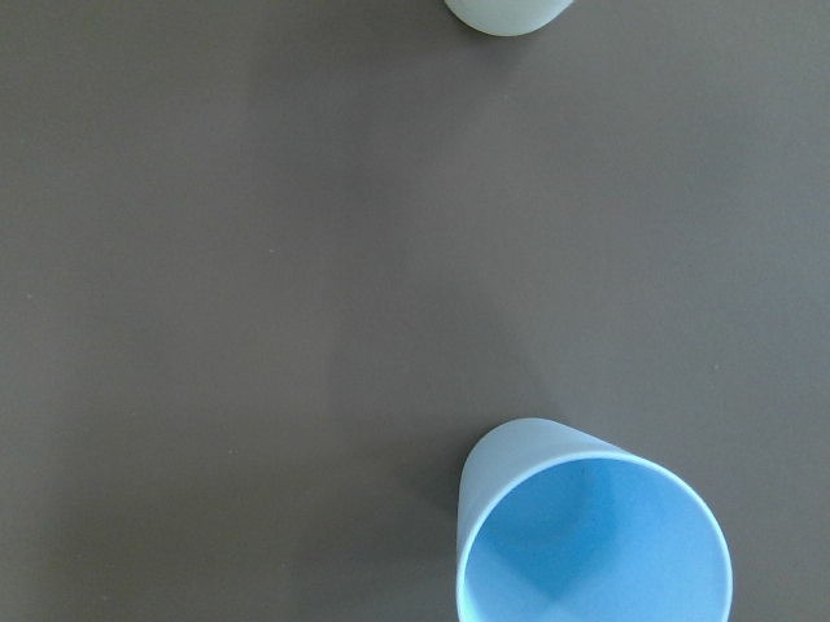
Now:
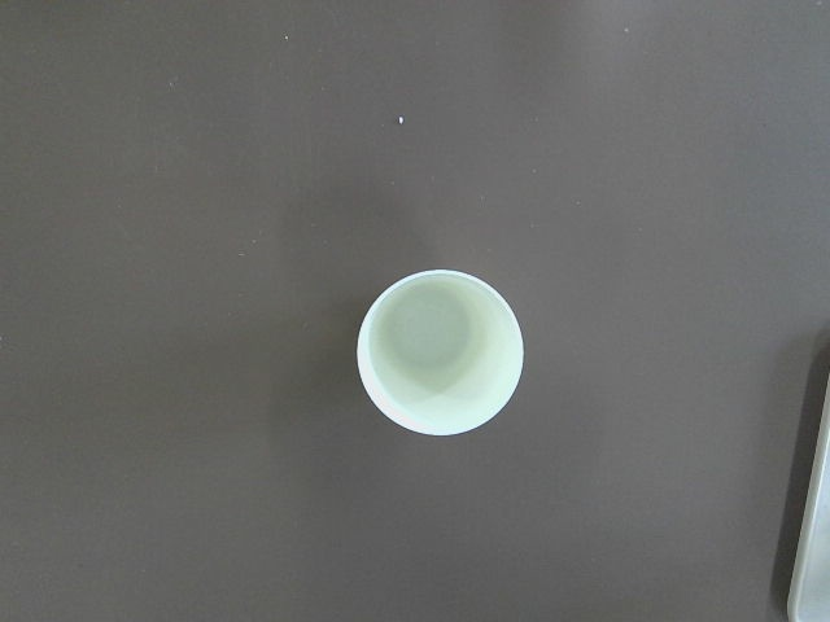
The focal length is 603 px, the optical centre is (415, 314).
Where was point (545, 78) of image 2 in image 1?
out of view
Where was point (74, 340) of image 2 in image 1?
out of view
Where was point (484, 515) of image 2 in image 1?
[561, 275]
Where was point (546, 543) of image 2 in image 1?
[652, 333]
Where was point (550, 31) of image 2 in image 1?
out of view
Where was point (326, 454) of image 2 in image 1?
[329, 146]
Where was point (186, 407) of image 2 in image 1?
[122, 44]
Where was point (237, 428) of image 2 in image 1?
[198, 87]
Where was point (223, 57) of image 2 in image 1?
out of view
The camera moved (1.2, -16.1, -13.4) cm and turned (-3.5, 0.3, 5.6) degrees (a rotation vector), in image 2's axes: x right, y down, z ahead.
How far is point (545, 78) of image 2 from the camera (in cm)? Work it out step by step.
Same point in image 1: out of view, so can't triangulate
Depth ≈ 34.6 cm
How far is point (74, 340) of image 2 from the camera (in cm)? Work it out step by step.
Same point in image 1: out of view, so can't triangulate
Depth ≈ 34.8 cm
